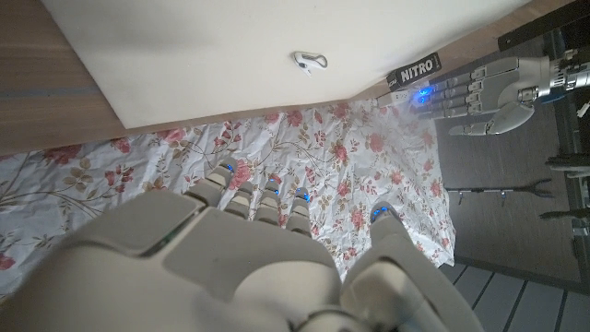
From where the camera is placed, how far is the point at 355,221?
2.555 ft

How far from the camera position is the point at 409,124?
1022mm

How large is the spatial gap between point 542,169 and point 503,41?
155.7 cm

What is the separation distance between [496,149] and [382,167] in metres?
1.509

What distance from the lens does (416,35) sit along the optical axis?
359 mm

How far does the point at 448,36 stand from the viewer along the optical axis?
40.8 centimetres

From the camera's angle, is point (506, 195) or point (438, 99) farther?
point (506, 195)

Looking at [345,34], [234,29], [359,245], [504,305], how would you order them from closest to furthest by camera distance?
[234,29] < [345,34] < [359,245] < [504,305]

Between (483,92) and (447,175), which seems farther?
(447,175)

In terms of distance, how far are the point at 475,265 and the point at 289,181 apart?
2311mm

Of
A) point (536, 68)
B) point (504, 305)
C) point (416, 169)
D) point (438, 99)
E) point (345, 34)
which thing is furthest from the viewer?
point (504, 305)

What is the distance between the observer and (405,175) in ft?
3.071

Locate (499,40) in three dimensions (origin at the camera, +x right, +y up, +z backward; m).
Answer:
(0.558, 0.342, -0.573)

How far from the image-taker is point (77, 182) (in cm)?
44.2

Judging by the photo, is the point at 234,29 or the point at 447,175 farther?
the point at 447,175

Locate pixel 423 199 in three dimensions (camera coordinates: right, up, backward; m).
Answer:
(0.609, -0.118, -1.003)

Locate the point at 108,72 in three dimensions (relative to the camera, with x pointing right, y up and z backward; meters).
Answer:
(-0.201, 0.099, -0.218)

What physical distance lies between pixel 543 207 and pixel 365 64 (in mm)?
2101

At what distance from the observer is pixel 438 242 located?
3.372ft

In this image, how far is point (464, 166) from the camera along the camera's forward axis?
6.168 feet

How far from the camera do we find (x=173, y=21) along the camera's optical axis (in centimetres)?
18.3

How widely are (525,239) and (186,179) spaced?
247.2 centimetres

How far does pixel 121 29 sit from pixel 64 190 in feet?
1.480
